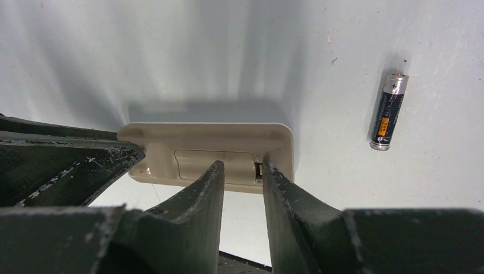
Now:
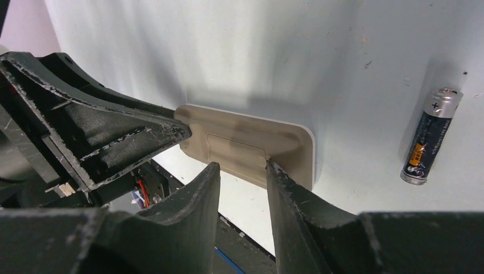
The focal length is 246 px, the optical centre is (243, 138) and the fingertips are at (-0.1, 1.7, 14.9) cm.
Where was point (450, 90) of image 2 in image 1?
[400, 73]
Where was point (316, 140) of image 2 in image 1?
[293, 132]
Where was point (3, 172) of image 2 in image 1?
out of view
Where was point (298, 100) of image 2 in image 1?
[272, 98]
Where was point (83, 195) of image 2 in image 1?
out of view
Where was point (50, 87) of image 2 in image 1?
out of view
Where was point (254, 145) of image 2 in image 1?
[238, 151]
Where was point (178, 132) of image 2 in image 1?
[130, 155]
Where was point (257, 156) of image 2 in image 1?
[243, 161]
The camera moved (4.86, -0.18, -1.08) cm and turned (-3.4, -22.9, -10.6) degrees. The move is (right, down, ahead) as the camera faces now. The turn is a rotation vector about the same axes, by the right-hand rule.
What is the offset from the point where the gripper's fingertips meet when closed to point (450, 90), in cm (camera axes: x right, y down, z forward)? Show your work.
In image 1: (400, 73)
Lens distortion: small
Corrected for the turn = (400, 73) rotated by (3.4, 22.9, 10.6) degrees = (626, 78)
Disparity in x = 626 − 450 = 176 px
Pixels from centre = 626 − 243 = 383 px
Depth = (focal length × move right − pixels from centre × move ahead) ÷ disparity = (246 × 4.86 − 383 × (-1.08)) ÷ 176 = (1195.56 − (-413.64)) ÷ 176 = 1609.2 ÷ 176 = 9.1 cm
Right of the camera = (x − centre x) × depth ÷ focal length = (450 − 243) × 9.1 ÷ 246 = 7.7 cm
Down from the camera = (y − centre y) × depth ÷ focal length = (90 − 138) × 9.1 ÷ 246 = -1.8 cm
From the fingertips = (right, down, depth) − fingertips = (7.7, -1.8, 9.1) − (-0.1, 1.7, 14.9) = (7.8, -3.5, -5.8) cm
Between the fingers? no
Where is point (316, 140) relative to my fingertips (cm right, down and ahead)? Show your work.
In image 1: (293, 132)
Lens distortion: small
Corrected for the turn = (293, 132) rotated by (3.4, 22.9, 10.6) degrees = (413, 136)
Disparity in x = 413 − 316 = 97 px
Pixels from centre = 413 − 243 = 170 px
Depth = (focal length × move right − pixels from centre × move ahead) ÷ disparity = (246 × 4.86 − 170 × (-1.08)) ÷ 97 = (1195.56 − (-183.6)) ÷ 97 = 1379.16 ÷ 97 = 14.2 cm
Right of the camera = (x − centre x) × depth ÷ focal length = (316 − 243) × 14.2 ÷ 246 = 4.2 cm
Down from the camera = (y − centre y) × depth ÷ focal length = (140 − 138) × 14.2 ÷ 246 = 0.1 cm
From the fingertips = (right, down, depth) − fingertips = (4.2, 0.1, 14.2) − (-0.1, 1.7, 14.9) = (4.3, -1.6, -0.7) cm
Between the fingers? maybe
